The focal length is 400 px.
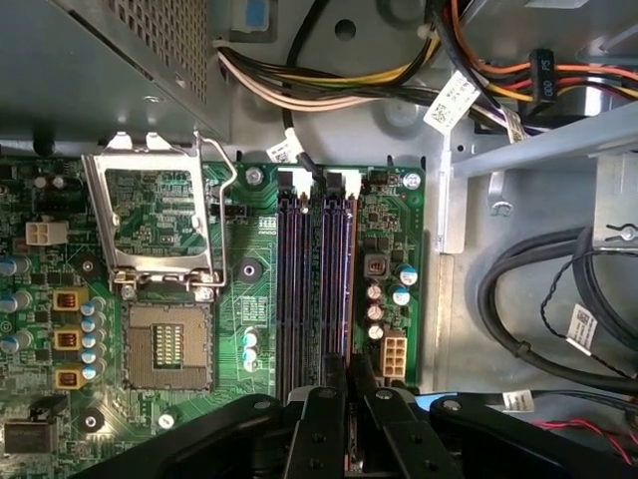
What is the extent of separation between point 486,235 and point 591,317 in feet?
0.224

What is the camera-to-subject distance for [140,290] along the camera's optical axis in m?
0.182

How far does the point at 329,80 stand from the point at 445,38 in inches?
2.31

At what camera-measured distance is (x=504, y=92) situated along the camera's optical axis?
0.152 metres

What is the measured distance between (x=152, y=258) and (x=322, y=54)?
0.124 m

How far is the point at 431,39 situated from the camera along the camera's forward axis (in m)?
0.159

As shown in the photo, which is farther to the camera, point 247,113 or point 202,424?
point 247,113

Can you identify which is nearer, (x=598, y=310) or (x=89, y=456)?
(x=598, y=310)

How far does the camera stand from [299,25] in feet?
0.606

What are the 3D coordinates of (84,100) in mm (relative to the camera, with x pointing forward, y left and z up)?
(115, 69, 42)

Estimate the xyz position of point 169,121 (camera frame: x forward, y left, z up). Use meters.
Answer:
(0.136, 0.052, 0.043)

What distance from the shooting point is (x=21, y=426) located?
18.5 centimetres

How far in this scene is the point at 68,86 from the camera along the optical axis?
0.332 ft

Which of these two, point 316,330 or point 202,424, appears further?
point 316,330

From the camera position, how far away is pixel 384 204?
0.600ft

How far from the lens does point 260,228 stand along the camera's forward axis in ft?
0.597

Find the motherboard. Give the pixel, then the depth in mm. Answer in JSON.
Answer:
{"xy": [260, 235], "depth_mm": 182}

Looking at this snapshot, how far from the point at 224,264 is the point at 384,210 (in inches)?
3.03
